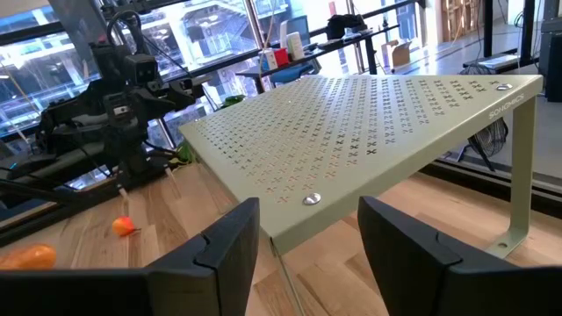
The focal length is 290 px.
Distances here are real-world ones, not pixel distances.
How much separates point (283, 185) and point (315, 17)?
3.922m

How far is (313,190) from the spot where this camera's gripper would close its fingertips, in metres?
0.043

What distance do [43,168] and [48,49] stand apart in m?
2.918

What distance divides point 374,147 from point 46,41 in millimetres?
3844

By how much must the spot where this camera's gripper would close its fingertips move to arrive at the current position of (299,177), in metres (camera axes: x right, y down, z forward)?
(-0.003, -0.007, 0.060)

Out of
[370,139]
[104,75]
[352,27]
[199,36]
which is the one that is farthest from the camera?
[199,36]

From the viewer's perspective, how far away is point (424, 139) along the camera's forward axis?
169 millimetres

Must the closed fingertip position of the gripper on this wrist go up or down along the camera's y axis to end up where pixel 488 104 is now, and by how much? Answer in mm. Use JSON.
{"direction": "up", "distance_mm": 55}

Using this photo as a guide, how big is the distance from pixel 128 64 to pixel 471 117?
56.3cm

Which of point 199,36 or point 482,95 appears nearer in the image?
point 482,95

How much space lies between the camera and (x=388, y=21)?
418.0cm

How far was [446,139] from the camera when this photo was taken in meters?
0.169

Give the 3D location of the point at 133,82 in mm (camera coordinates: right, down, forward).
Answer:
(-288, -144, 534)

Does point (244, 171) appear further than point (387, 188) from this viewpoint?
Yes

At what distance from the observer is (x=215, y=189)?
0.542m

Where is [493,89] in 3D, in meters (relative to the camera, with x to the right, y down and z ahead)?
(0.151, -0.051, 0.206)

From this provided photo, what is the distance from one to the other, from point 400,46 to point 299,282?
456.4 centimetres

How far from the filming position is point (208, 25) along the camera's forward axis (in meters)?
3.351

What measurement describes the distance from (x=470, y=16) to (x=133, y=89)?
16.758 ft

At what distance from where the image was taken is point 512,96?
0.192 meters

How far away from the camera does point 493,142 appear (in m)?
1.744

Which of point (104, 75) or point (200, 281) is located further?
point (104, 75)

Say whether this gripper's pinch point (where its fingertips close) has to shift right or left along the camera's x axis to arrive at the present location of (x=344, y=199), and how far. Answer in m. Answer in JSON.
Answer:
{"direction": "right", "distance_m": 0.018}

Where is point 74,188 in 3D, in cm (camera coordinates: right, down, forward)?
(-57.1, 7.9, 75.7)

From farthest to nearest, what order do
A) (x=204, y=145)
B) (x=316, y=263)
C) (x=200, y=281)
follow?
(x=316, y=263)
(x=204, y=145)
(x=200, y=281)

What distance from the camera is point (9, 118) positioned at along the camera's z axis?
2.886m

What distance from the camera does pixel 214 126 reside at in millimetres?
342
